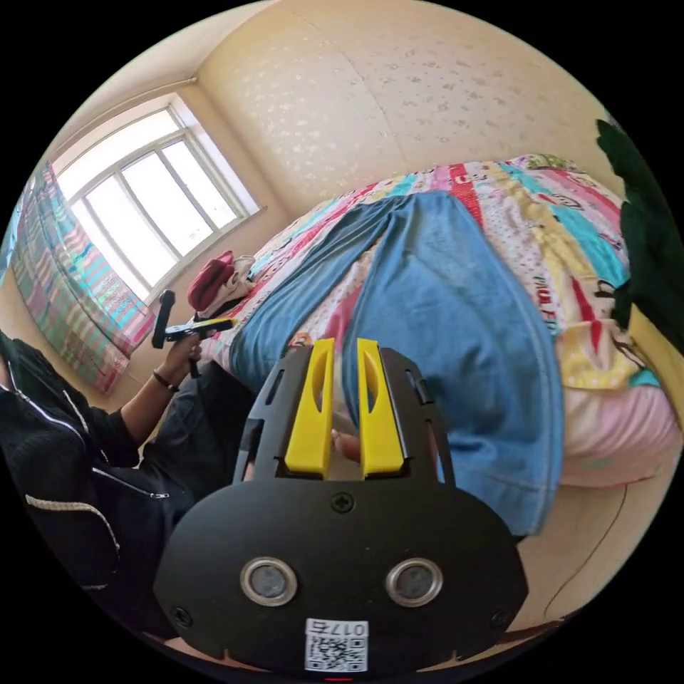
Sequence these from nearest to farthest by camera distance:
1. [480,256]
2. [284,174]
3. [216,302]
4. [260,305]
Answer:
[480,256]
[260,305]
[216,302]
[284,174]

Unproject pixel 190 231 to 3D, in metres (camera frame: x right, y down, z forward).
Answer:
(-1.573, -1.221, 1.484)

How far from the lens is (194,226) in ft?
4.96

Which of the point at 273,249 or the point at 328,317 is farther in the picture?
the point at 273,249

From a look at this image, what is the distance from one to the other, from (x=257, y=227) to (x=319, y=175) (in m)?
0.87

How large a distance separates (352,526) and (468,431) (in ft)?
0.62

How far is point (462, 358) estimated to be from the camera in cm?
20.9

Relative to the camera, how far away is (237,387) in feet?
1.98

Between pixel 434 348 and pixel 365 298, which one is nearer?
pixel 434 348

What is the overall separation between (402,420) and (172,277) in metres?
2.05

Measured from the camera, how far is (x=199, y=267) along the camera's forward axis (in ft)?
4.78

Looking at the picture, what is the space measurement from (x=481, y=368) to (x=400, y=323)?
0.436 ft

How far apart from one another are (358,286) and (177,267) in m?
1.95

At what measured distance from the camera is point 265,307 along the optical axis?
0.57 metres

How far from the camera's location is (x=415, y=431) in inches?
2.69

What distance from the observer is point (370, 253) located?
1.691ft

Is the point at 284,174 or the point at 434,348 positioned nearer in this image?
the point at 434,348

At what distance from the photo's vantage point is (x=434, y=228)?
1.512ft

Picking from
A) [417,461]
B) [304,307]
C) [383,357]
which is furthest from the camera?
[304,307]

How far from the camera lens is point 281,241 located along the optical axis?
128.6 centimetres

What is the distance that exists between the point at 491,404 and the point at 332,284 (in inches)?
15.95

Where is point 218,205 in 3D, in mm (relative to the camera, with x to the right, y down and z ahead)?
(-1427, -1649, 1667)

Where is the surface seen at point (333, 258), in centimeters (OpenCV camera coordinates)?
(-3.0, -28.1, 58.4)
